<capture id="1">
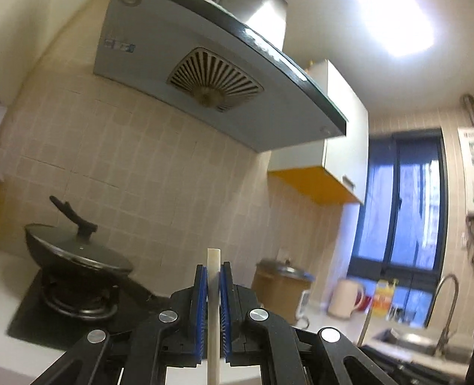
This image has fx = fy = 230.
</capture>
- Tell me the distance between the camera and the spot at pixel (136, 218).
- Approx. 32.0 inches
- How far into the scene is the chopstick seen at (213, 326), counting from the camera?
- Approx. 4.3 inches
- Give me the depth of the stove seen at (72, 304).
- Approx. 15.4 inches
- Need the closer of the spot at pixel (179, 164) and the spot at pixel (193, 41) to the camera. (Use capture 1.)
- The spot at pixel (193, 41)
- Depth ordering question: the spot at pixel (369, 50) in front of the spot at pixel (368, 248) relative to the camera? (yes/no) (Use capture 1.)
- Yes
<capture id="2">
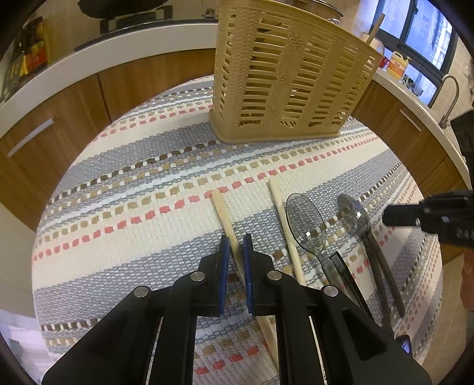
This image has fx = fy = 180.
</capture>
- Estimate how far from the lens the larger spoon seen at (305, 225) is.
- Approx. 5.9 inches
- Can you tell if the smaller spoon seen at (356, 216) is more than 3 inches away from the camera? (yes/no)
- Yes
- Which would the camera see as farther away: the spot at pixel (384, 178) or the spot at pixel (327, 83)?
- The spot at pixel (384, 178)
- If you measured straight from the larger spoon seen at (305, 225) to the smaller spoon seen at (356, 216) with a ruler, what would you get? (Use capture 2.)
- Approx. 2.5 inches
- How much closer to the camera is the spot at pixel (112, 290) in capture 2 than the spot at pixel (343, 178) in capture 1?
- 38.8 inches
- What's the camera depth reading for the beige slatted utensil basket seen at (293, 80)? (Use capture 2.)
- Approx. 5.3 inches
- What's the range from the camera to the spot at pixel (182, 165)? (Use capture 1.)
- Approx. 37.0 inches
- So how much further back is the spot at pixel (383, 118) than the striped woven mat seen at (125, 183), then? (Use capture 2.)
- Approx. 19.2 inches
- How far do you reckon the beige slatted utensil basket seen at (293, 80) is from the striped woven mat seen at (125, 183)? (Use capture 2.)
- Approx. 7.1 inches
